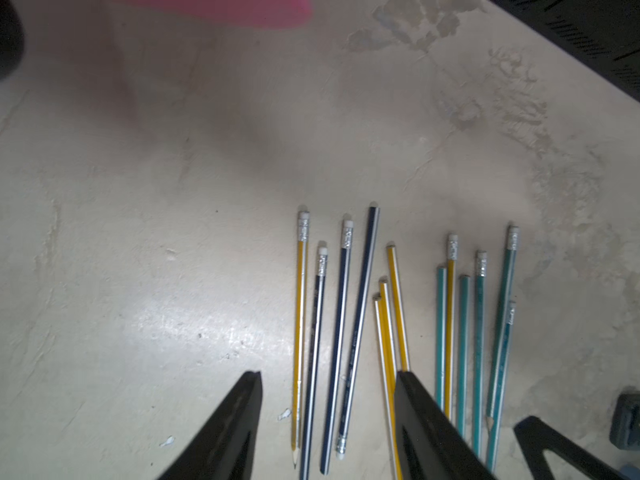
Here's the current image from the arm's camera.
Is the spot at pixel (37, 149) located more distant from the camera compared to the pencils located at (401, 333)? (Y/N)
N
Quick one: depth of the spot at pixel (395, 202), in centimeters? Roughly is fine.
20 centimeters
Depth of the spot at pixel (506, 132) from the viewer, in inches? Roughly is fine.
8 inches
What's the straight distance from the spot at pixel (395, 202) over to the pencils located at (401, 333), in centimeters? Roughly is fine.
10 centimeters
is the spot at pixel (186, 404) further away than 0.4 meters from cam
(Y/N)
N
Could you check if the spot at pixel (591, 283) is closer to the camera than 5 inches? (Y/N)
N
